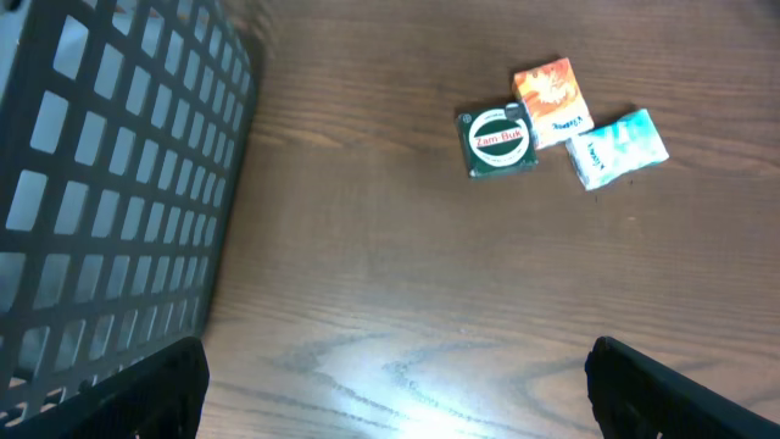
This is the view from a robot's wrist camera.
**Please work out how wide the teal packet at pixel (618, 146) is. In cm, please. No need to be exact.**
5

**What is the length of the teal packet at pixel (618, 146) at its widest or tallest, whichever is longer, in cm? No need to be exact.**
8

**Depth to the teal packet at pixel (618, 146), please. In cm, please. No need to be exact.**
35

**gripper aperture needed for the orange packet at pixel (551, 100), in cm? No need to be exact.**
5

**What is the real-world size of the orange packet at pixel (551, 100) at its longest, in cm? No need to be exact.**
7

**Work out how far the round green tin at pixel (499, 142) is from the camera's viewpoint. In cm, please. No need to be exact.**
37

